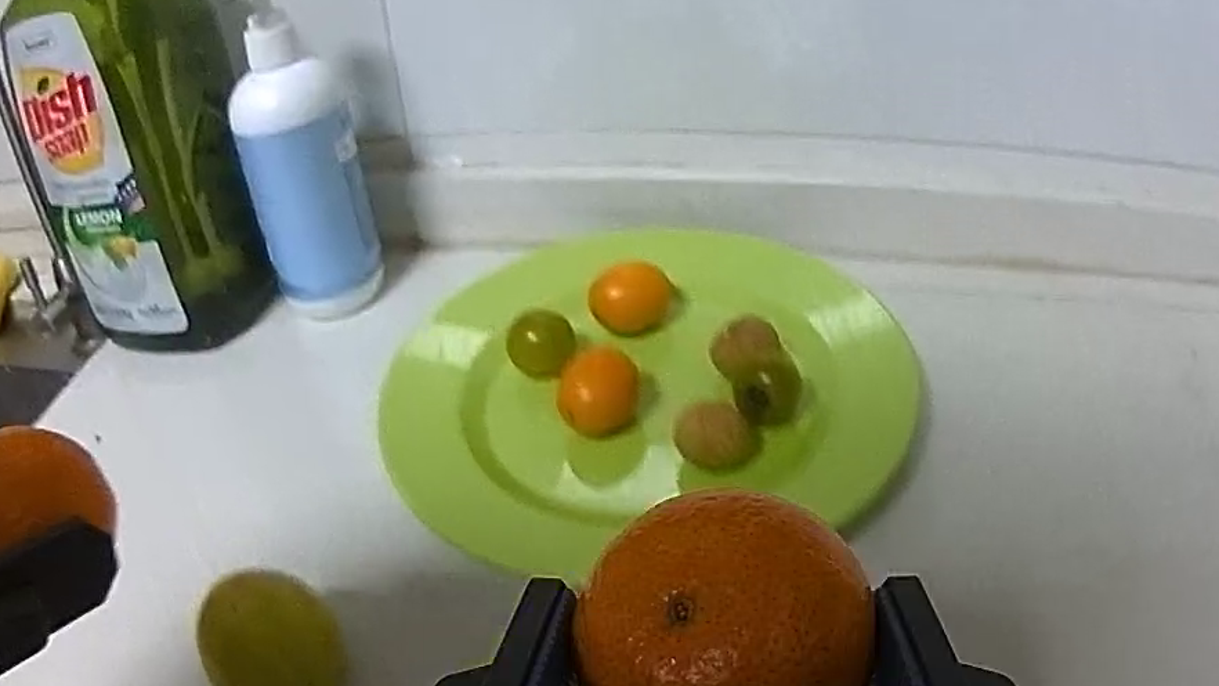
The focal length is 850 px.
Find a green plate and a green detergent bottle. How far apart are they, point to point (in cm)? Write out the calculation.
Green plate: pixel (484, 457), depth ≈ 32.5 cm
Green detergent bottle: pixel (115, 57), depth ≈ 29.4 cm
Difference in the image plane ≈ 25.1 cm
Depth difference = 32.5 - 29.4 = 3.1 cm
Straight-line distance = √(difference in the image plane² + depth difference²) = √(25.1² + 3.1²) = 25.3 cm
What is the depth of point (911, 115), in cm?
41.0
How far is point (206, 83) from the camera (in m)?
0.348
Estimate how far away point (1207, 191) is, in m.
0.404
